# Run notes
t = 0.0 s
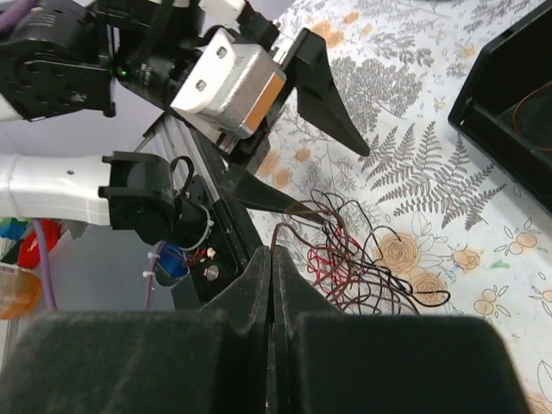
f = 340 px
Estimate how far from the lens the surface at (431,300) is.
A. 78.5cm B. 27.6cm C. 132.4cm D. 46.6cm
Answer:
B.
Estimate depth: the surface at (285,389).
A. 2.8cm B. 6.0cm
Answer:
B.
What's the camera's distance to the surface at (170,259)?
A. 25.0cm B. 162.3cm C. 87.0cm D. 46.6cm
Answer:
D.
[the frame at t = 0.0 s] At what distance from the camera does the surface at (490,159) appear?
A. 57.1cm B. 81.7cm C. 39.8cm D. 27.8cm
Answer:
D.
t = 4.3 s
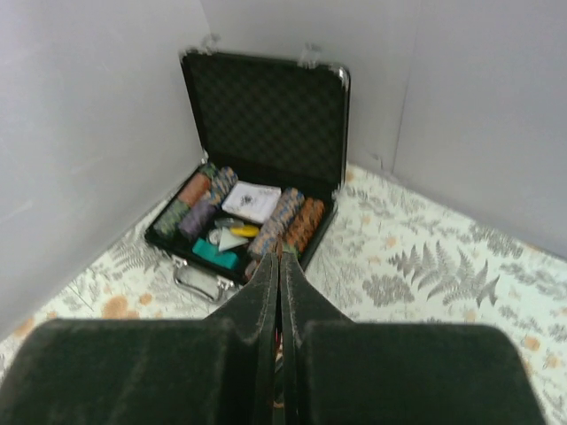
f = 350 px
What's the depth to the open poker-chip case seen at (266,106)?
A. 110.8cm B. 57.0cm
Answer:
B.
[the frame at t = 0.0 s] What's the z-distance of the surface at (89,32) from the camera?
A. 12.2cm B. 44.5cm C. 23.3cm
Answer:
C.
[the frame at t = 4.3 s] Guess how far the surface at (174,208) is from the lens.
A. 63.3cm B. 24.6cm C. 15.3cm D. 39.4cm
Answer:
A.
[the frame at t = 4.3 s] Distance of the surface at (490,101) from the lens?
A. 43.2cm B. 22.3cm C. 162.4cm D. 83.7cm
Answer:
A.
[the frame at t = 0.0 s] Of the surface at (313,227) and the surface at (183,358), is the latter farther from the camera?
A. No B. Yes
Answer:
A.
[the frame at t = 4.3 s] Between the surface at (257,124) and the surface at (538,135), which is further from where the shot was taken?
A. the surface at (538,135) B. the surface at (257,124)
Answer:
B.
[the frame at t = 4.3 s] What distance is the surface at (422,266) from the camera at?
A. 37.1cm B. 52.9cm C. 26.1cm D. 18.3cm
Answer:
B.
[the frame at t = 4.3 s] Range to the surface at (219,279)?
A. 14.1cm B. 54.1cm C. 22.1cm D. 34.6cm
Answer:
B.
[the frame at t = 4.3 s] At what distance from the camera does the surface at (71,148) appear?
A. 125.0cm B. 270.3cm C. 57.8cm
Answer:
C.
